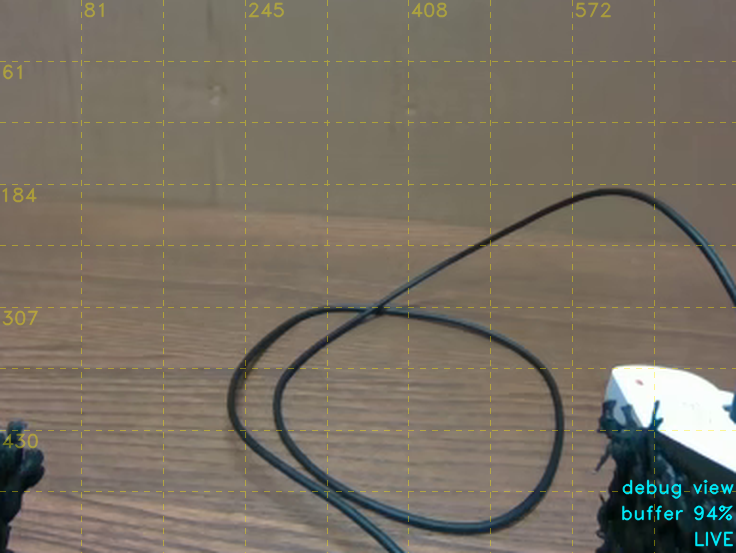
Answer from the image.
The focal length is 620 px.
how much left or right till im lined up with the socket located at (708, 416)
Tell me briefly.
For the socket located at (708, 416): 18.3 centimetres right.
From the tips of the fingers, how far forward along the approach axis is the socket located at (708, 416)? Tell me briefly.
15.8 centimetres ahead.
